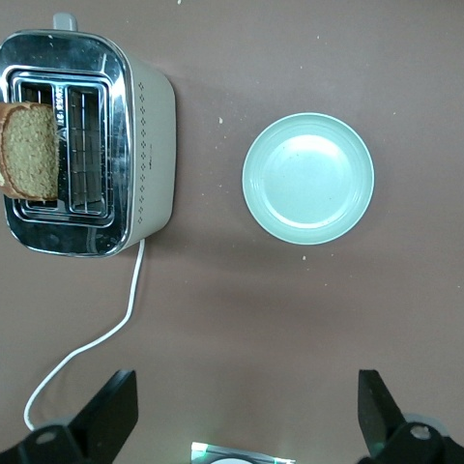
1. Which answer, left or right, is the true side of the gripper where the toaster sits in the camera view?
left
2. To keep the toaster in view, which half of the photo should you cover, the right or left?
right
